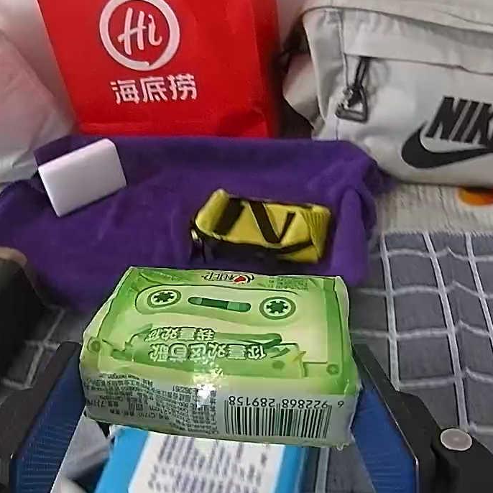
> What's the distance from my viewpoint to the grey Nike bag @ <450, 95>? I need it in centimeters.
Approximately 34.1 centimeters.
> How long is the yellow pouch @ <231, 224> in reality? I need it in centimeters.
Approximately 10.4 centimeters.
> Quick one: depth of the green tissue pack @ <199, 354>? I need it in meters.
Approximately 0.103 meters.
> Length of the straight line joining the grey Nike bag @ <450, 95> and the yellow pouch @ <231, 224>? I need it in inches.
Approximately 9.0 inches.
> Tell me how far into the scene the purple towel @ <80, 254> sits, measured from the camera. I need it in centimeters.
Approximately 38.6 centimeters.
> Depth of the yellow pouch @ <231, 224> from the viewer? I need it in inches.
Approximately 13.9 inches.
